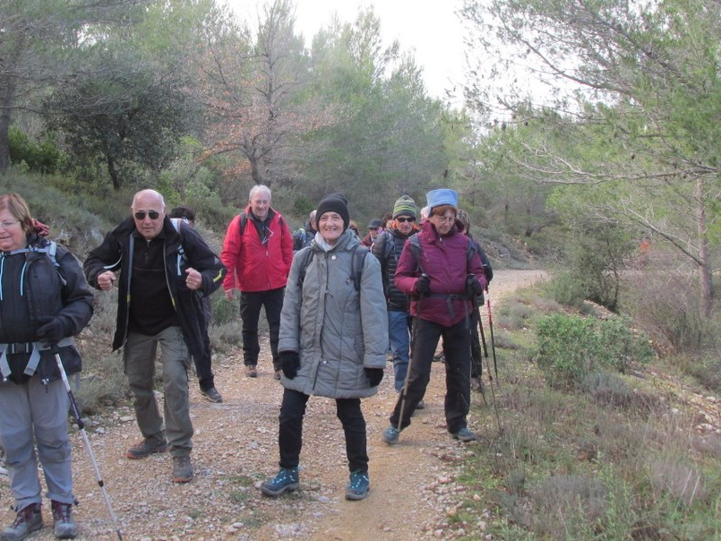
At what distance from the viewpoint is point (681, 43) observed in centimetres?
814

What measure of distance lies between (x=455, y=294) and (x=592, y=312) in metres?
11.2

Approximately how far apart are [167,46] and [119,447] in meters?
18.7

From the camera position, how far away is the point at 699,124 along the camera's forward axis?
21.5 ft

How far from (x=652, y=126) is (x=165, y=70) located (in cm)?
1013

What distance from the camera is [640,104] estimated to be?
8.40 metres

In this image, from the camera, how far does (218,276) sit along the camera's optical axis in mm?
4684

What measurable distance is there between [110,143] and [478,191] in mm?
33456

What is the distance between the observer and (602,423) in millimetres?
5686

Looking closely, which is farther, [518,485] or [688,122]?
[688,122]

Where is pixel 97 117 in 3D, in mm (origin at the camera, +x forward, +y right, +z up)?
(13683, -5418, 3141)

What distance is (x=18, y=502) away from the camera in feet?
12.4

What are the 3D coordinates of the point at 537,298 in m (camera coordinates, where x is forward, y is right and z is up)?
(15.75, 4.04, -0.64)

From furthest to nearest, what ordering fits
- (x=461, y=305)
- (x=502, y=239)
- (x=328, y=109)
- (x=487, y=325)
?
(x=502, y=239)
(x=328, y=109)
(x=487, y=325)
(x=461, y=305)

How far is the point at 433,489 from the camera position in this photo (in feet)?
15.4

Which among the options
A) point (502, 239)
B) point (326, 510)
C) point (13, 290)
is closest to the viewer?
point (13, 290)

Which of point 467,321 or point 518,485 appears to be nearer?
point 518,485

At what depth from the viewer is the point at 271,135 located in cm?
2228

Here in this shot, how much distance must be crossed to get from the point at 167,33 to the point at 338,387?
68.7 ft

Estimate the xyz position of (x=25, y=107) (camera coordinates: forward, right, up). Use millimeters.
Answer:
(12331, -6242, 3044)

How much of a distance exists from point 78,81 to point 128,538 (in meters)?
9.82

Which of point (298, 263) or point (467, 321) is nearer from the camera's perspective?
point (298, 263)

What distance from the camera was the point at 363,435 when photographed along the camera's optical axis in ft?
14.7
